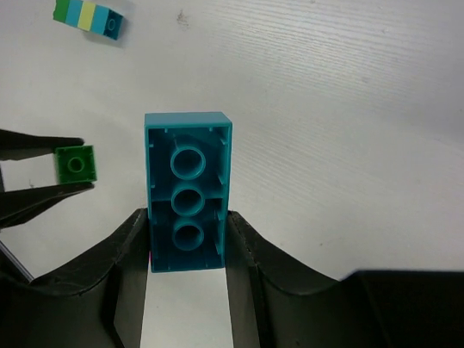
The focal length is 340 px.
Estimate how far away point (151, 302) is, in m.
0.404
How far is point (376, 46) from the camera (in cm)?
26.4
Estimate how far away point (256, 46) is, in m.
0.320
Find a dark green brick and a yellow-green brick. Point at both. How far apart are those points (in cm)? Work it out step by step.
Dark green brick: at (63, 1), depth ≈ 40.9 cm
Yellow-green brick: at (88, 9), depth ≈ 39.9 cm
Gap across the image ≈ 3.7 cm
Depth gap = 40.9 − 39.9 = 1.0 cm
Distance = √(gap across the image² + depth gap²) = √(3.7² + 1.0²) = 3.8 cm
